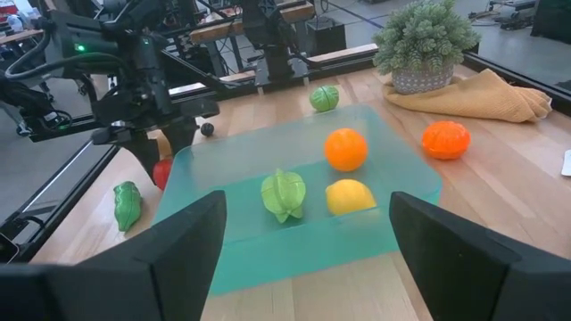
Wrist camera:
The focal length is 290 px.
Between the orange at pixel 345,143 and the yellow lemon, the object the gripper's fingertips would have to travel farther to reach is the orange.
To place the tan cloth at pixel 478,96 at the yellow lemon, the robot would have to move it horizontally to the left in the image.
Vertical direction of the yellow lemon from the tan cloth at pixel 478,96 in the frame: down
